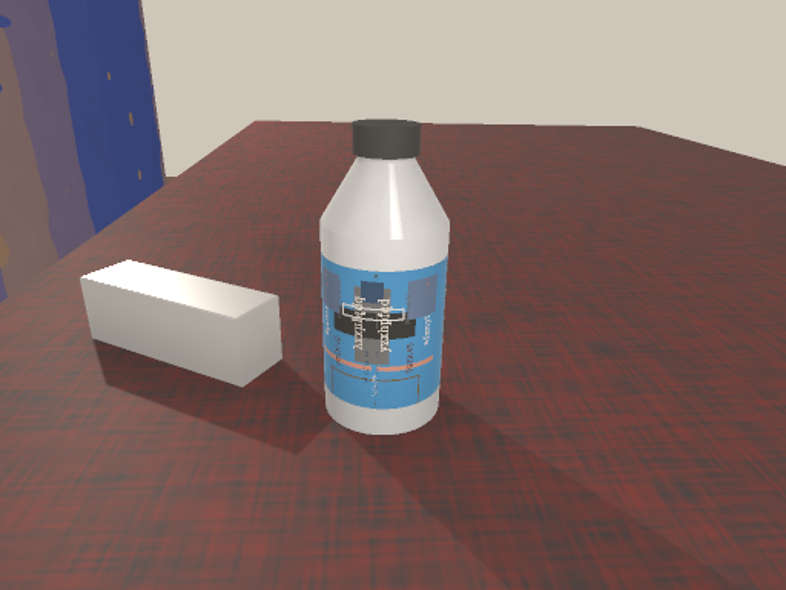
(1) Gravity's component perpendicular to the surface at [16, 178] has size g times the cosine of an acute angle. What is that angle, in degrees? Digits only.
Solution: 90
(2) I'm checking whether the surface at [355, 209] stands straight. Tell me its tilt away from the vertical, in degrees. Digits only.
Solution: 31
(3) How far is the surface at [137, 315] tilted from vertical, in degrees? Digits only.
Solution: 0
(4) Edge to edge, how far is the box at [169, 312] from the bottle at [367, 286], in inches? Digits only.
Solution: 1.6
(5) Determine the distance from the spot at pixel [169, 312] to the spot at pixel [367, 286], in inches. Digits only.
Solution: 5.2
